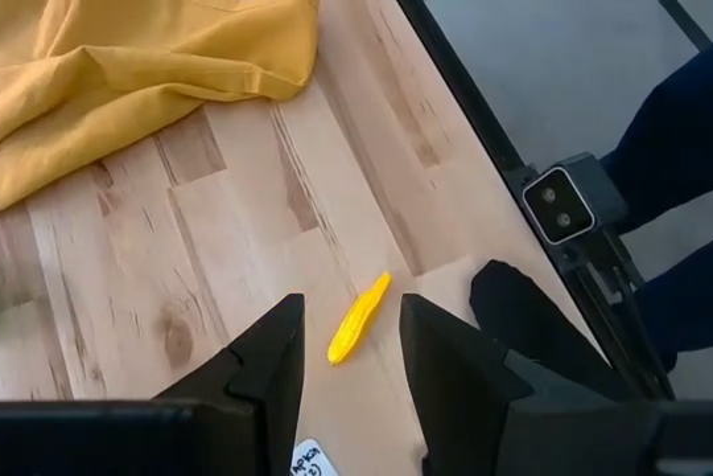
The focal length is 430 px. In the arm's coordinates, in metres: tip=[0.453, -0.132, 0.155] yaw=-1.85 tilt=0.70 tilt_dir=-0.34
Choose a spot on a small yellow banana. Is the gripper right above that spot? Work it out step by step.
Small yellow banana: at (351, 329)
Going straight down, the gripper lands at: (326, 365)
Gap right in the image ≈ 0.015 m
Gap up in the image ≈ 0.020 m
Image right, in the arm's axes = (cos(yaw), sin(yaw)) = (cos(-1.85), sin(-1.85)) = (-0.276, -0.961)
Image up, in the arm's axes = (-sin(yaw), cos(yaw)) = (0.961, -0.276)
Move = gap right × image right + gap up × image up = 0.015 × (-0.276, -0.961) + 0.020 × (0.961, -0.276) = (0.015, -0.020) m
Target = tip + move = (0.453, -0.132) + (0.015, -0.020) = (0.468, -0.152) m
Distance to move = √(0.015² + (-0.020)²) = 0.025 m
Lined up (within 0.02 m)? 0.025 ≥ 0.02, so no
